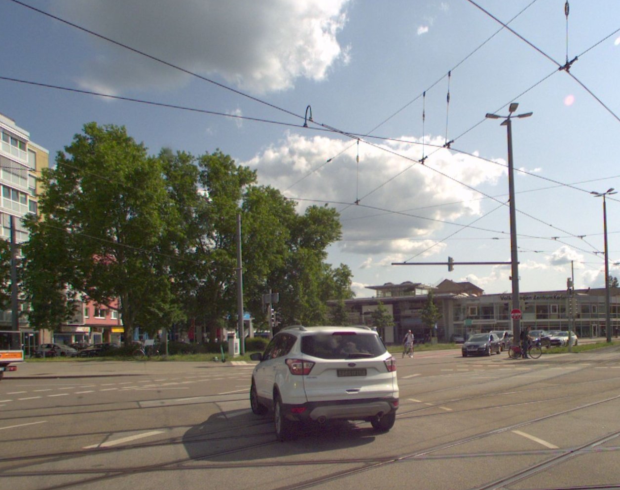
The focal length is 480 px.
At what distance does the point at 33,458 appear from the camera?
654cm

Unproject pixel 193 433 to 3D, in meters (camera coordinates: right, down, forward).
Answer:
(-1.83, 2.98, 7.59)

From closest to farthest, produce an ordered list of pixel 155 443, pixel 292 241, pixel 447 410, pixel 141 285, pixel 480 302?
pixel 155 443, pixel 447 410, pixel 141 285, pixel 292 241, pixel 480 302

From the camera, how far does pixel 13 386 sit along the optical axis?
18.4m

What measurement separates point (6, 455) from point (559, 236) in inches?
834

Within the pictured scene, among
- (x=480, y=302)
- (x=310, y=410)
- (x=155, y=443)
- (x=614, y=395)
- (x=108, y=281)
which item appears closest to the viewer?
(x=310, y=410)

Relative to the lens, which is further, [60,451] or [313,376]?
[60,451]

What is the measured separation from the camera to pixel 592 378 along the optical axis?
12739 mm

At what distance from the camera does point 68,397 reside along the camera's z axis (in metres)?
13.8

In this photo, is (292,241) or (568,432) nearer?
(568,432)

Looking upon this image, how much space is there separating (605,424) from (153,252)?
40.8 metres

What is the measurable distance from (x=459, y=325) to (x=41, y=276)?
5799 cm

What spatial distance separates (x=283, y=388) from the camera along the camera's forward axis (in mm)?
6490

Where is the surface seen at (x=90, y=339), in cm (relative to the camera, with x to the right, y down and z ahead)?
(-2725, 1218, 6399)

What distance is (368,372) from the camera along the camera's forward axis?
6414 millimetres

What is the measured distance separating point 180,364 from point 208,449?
2493 cm

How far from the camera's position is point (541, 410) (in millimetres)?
8043

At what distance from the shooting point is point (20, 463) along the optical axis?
627 centimetres

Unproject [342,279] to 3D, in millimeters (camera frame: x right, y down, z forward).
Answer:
(4074, 3961, 55735)

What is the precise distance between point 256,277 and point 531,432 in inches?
1746

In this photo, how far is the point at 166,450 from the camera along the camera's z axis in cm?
652

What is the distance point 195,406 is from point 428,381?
7359 millimetres

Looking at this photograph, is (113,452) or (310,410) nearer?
(310,410)
